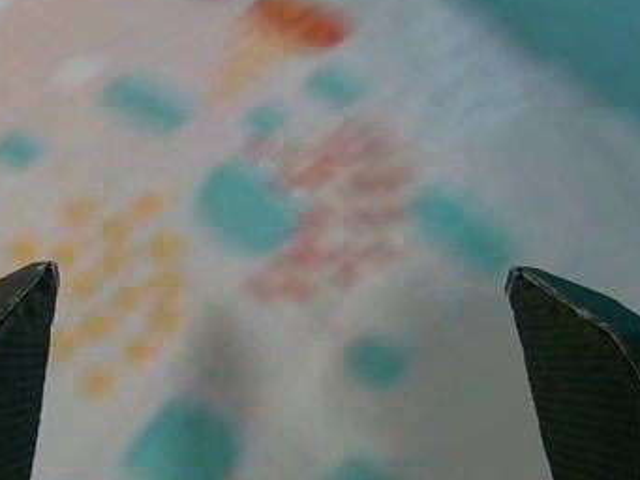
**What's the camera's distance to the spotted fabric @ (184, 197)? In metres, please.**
The camera is 0.234 metres from the spotted fabric @ (184, 197).

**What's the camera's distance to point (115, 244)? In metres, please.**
The camera is 0.221 metres from point (115, 244).

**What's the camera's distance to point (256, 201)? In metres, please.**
The camera is 0.238 metres from point (256, 201).

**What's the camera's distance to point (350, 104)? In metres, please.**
The camera is 0.269 metres from point (350, 104).

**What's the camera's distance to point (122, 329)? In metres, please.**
The camera is 0.207 metres from point (122, 329).

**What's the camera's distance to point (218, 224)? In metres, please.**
The camera is 0.231 metres from point (218, 224).

